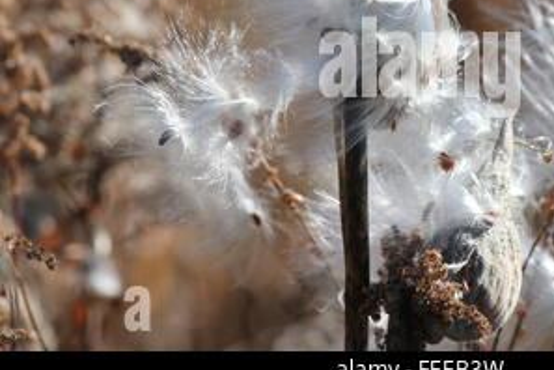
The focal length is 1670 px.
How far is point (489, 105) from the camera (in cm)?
64.1
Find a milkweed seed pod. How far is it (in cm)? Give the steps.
Position in the image: (487, 251)
Edges: (474, 339), (508, 120)
Span in the image = sqrt((508 - 474)**2 + (339 - 120)**2) = 222 px
True span ~ 8.0 cm
Depth = focal length * true span / span in the image = 1670 * 8.0 / 222 = 60.2 cm
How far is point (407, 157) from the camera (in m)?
0.645
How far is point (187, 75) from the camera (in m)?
0.629
